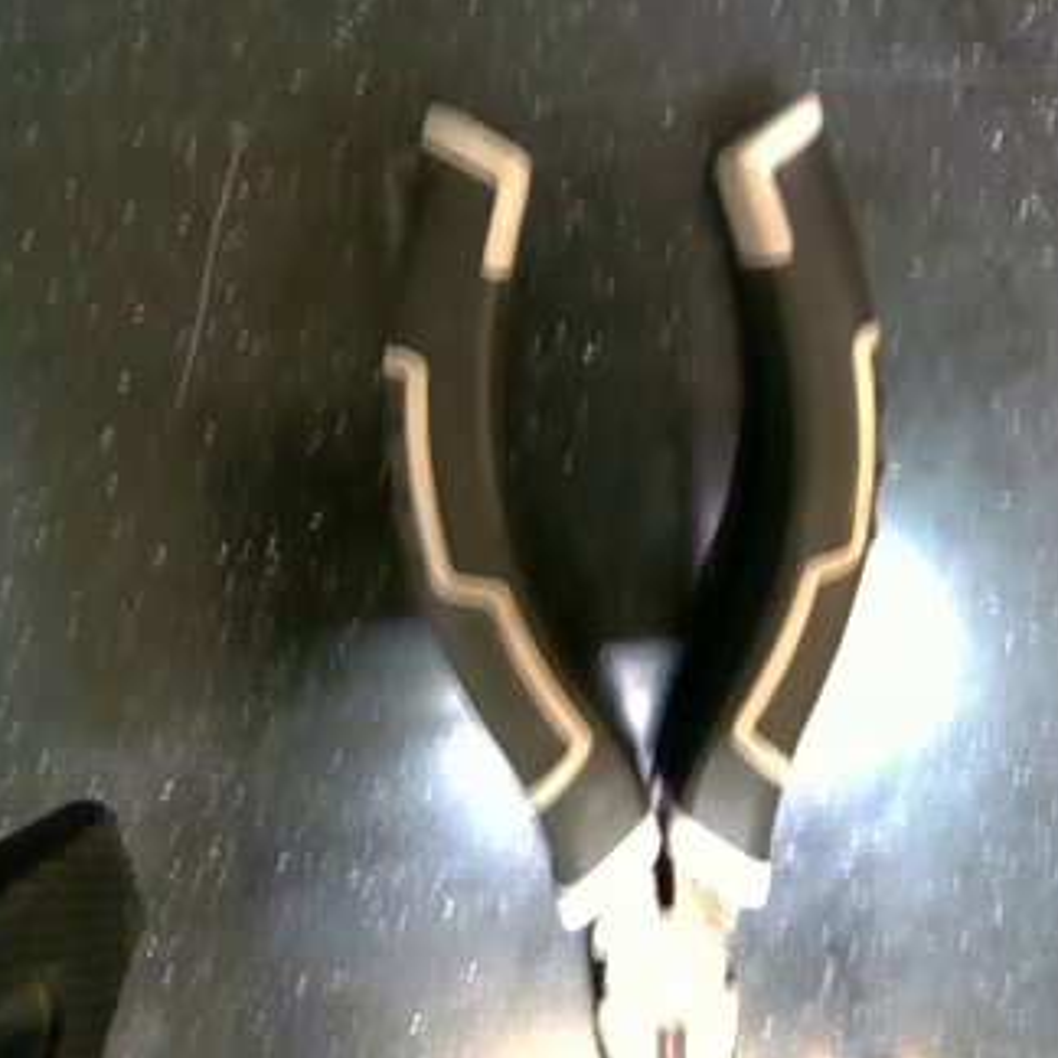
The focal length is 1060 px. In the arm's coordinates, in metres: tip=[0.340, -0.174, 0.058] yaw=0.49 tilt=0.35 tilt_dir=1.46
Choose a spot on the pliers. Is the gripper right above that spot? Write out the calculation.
Pliers: pixel (687, 817)
Spot straight below the gripper: (584, 734)
Error right in the picture ≈ 0.013 m
Error up in the picture ≈ -0.012 m
Picture right, in the arm's axes = (cos(yaw), sin(yaw)) = (cos(0.49), sin(0.49)) = (0.882, 0.471)
Picture up, in the arm's axes = (-sin(yaw), cos(yaw)) = (-0.471, 0.882)
Move = error right × picture right + error up × picture up = 0.013 × (0.882, 0.471) + (-0.012) × (-0.471, 0.882) = (0.017, -0.004) m
New position = tip + move = (0.340, -0.174) + (0.017, -0.004) = (0.357, -0.178) m
Length of the move = √(0.017² + (-0.004)²) = 0.017 m
Lined up (within 0.02 m)? 0.017 < 0.02, so yes
